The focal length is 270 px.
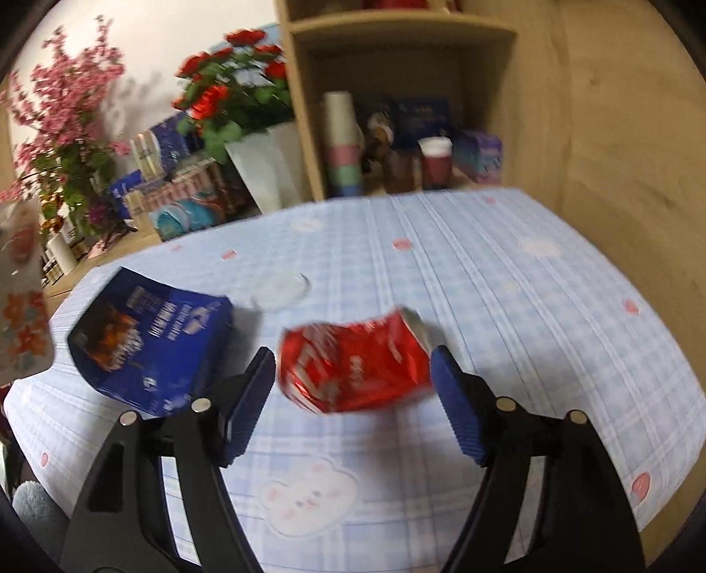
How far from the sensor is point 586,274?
242mm

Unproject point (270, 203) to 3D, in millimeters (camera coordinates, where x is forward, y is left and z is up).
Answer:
(528, 172, 163)

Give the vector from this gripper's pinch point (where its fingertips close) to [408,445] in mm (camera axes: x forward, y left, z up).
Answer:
(23, -35, -70)

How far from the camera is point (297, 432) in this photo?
16.9 centimetres

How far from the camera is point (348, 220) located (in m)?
0.42

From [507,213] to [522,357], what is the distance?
28.8cm

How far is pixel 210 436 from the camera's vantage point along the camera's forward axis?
0.197ft

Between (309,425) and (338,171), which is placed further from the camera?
(338,171)

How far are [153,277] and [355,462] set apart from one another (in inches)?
18.01

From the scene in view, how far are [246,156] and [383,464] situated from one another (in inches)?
20.32

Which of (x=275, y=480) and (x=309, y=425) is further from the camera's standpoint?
(x=309, y=425)

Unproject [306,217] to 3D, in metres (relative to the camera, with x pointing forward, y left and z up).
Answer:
(0.462, 0.083, 0.114)

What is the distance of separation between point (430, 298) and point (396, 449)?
0.15 meters

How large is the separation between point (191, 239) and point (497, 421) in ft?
1.91

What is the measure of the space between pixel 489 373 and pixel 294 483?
0.530 ft

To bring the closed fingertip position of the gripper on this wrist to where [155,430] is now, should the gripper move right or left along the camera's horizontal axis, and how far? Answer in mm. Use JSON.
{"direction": "left", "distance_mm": 63}

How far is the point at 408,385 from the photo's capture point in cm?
15.8

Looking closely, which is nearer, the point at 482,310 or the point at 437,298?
the point at 482,310

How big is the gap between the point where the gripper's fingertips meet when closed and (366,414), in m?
0.07

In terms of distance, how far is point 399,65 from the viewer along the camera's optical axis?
0.57 meters

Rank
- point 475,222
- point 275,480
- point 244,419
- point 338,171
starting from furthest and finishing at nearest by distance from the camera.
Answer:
point 338,171 > point 475,222 > point 275,480 > point 244,419

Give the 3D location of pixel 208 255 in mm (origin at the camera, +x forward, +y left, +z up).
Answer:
(414, 245, 46)

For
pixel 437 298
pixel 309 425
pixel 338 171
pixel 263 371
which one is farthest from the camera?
pixel 338 171

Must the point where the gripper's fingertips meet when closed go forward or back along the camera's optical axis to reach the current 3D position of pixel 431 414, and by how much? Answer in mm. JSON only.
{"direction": "forward", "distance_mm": 38}

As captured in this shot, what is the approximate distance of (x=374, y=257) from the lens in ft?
1.08

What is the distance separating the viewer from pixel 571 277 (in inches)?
9.63

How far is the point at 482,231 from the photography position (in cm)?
34.9
